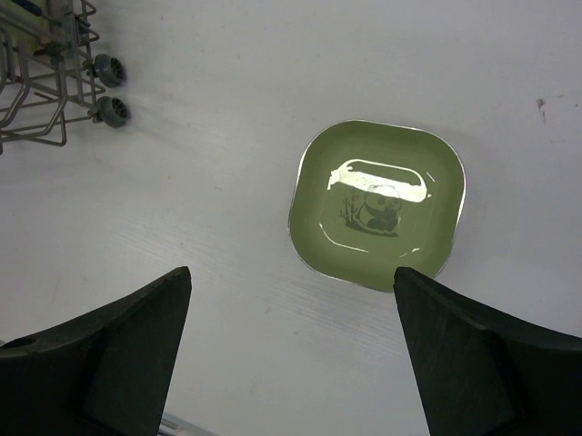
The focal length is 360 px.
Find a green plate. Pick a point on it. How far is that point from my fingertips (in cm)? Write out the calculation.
Where the fingertips would meet: pixel (290, 276), depth ≈ 14.9 cm
Green plate: pixel (376, 206), depth ≈ 34.7 cm
Forward = object depth − fingertip depth = 34.7 − 14.9 = 19.8 cm
Right of the fingertips ≈ 8.1 cm
Down from the fingertips ≈ -3.7 cm
Straight-line distance = √(forward² + right² + down²) = √(19.8² + 8.1² + (-3.7)²) = 21.7 cm
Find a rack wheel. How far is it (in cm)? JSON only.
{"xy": [110, 70], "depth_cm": 39.1}
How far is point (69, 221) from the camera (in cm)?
43.5
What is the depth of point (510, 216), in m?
0.351
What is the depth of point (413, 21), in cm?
36.5
